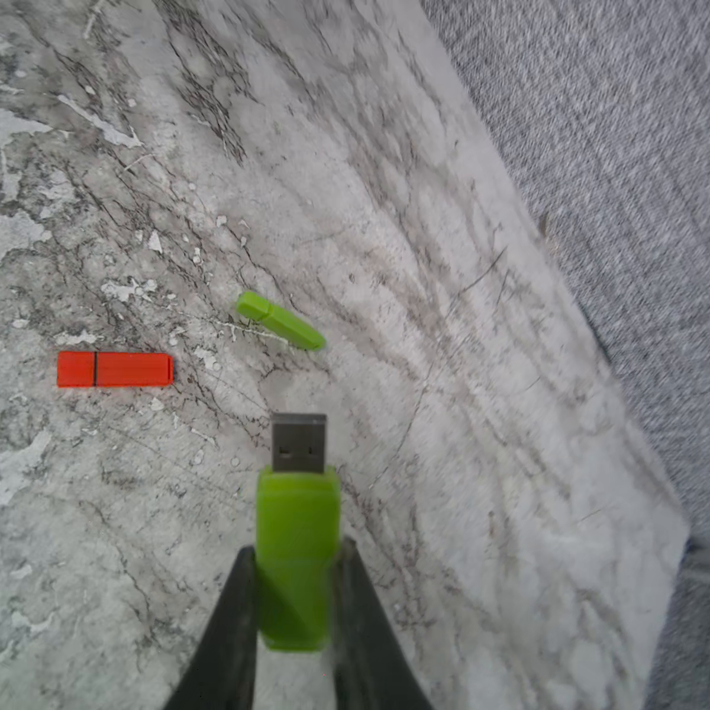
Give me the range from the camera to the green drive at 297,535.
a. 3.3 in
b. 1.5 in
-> a.
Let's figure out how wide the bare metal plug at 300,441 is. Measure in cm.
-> 1.2 cm
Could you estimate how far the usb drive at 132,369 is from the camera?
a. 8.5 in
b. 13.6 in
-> a.
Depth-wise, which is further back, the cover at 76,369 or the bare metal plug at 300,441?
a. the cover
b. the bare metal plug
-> a.
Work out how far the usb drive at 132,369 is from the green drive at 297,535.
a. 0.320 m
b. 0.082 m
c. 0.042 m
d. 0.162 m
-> d.
